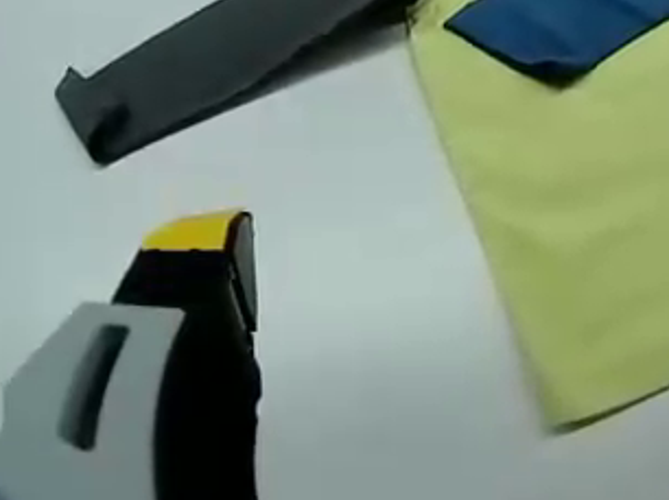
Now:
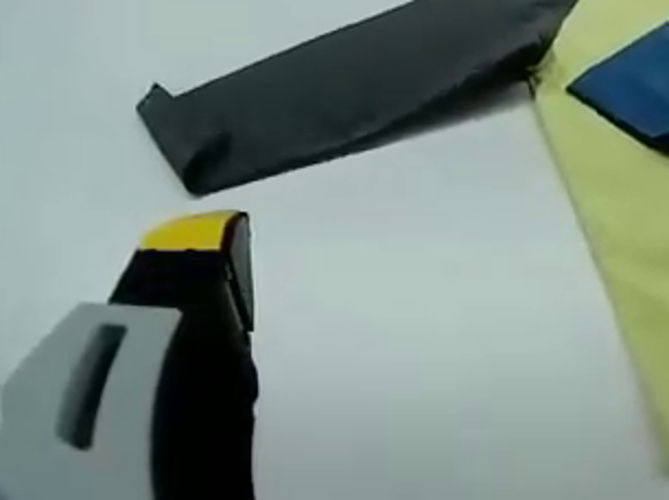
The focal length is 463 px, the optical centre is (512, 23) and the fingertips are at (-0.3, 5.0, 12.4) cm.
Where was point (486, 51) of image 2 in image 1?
out of view
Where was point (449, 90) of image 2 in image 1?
[319, 37]
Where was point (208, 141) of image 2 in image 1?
[107, 113]
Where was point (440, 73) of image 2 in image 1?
[316, 21]
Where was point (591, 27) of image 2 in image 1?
out of view
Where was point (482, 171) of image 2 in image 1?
[352, 112]
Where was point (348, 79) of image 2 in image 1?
[235, 39]
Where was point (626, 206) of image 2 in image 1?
[500, 137]
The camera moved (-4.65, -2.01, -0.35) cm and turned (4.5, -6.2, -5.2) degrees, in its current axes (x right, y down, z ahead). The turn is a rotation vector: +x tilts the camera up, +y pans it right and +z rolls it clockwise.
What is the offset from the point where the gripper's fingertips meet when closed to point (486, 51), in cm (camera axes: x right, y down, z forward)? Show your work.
Same point in image 1: out of view, so can't triangulate
Depth ≈ 30.2 cm
Right of the camera = (x − centre x) × depth ÷ focal length = (486 − 512) × 30.2 ÷ 463 = -1.7 cm
Down from the camera = (y − centre y) × depth ÷ focal length = (51 − 23) × 30.2 ÷ 463 = 1.8 cm
Offset = (right, down, depth) − fingertips = (-1.7, 1.8, 30.2) − (-0.3, 5.0, 12.4) = (-1.4, -3.2, 17.8) cm
Between the fingers? no
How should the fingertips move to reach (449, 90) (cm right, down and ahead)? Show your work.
Same point in image 1: (319, 37)
Lens distortion: too large to triangulate
Depth ≈ 26.9 cm
Right of the camera = (x − centre x) × depth ÷ focal length = (449 − 512) × 26.9 ÷ 463 = -3.7 cm
Down from the camera = (y − centre y) × depth ÷ focal length = (90 − 23) × 26.9 ÷ 463 = 3.9 cm
Offset = (right, down, depth) − fingertips = (-3.7, 3.9, 26.9) − (-0.3, 5.0, 12.4) = (-3.4, -1.1, 14.5) cm
Between the fingers? no
